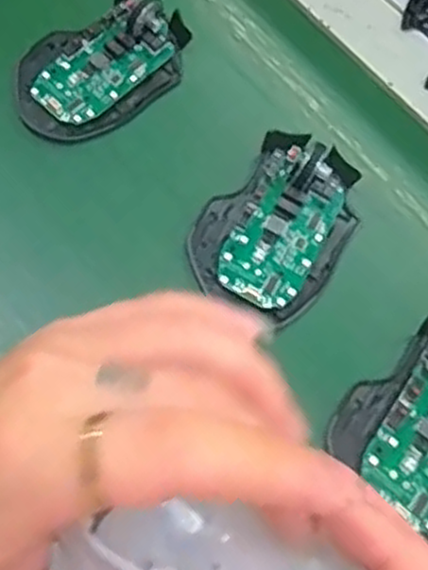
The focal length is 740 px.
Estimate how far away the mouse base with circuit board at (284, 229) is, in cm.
40.2
